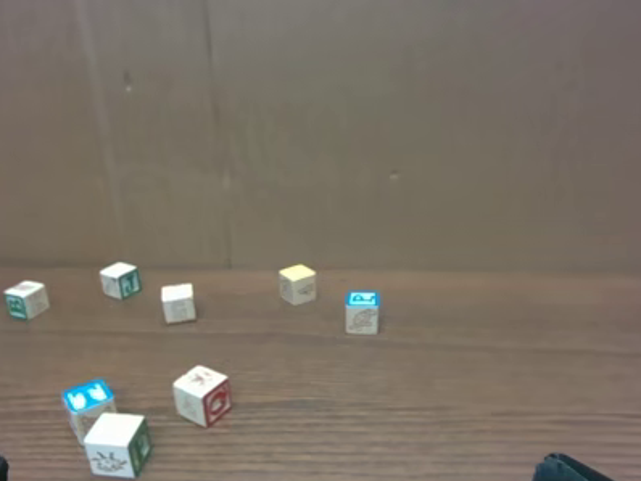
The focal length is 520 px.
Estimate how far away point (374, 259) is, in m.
0.63
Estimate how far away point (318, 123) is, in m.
0.57
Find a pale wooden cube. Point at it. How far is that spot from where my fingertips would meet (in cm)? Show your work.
Where the fingertips would meet: pixel (280, 479), depth ≈ 9.5 cm
Pale wooden cube: pixel (202, 396), depth ≈ 37.5 cm
Forward = object depth - fingertip depth = 37.5 - 9.5 = 28.0 cm
Right of the fingertips ≈ -5.7 cm
Down from the fingertips ≈ 4.3 cm
Straight-line distance = √(forward² + right² + down²) = √(28.0² + (-5.7)² + 4.3²) = 28.9 cm
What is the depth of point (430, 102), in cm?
54.2
